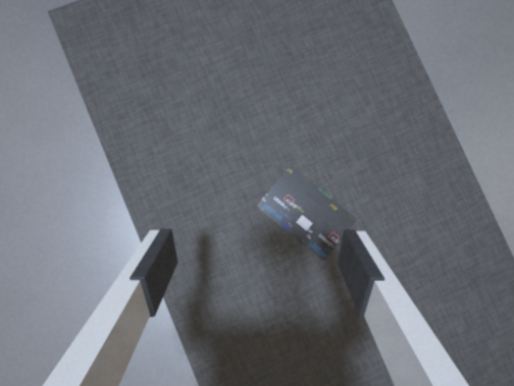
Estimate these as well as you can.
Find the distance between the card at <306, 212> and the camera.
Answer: ~25.2 cm
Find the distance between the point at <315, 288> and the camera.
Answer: ~24.9 cm
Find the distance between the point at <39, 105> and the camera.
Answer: ~25.3 cm
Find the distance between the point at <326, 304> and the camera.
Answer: ~24.8 cm
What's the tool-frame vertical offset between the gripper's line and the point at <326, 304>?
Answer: 10.8 cm down
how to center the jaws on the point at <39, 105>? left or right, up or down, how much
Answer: 21.7 cm left, 6.1 cm up
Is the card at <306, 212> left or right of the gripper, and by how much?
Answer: 4.8 cm right
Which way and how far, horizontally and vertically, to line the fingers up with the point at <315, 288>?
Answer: 5.5 cm right, 9.5 cm down
